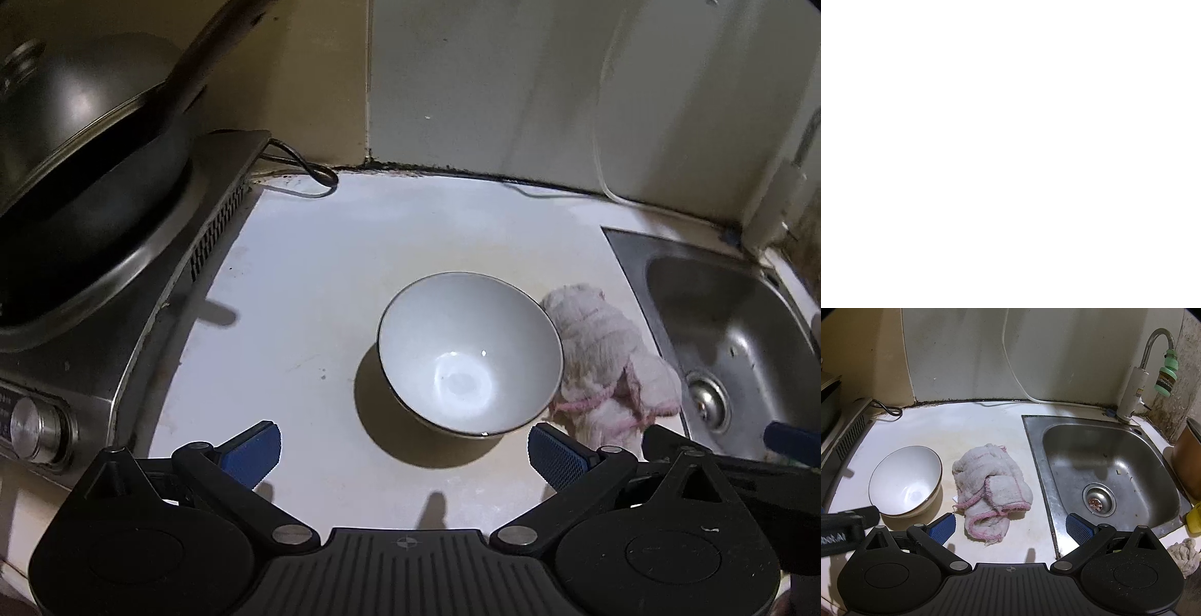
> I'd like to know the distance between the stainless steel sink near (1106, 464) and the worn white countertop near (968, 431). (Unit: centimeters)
About 44.2 cm
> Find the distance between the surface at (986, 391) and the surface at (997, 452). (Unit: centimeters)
About 24.8 cm
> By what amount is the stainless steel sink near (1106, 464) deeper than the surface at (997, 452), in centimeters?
About 22.5 cm
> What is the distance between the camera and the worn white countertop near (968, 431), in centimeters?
About 38.0 cm
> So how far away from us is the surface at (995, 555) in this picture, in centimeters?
About 21.9 cm
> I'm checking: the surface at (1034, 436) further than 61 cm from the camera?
No
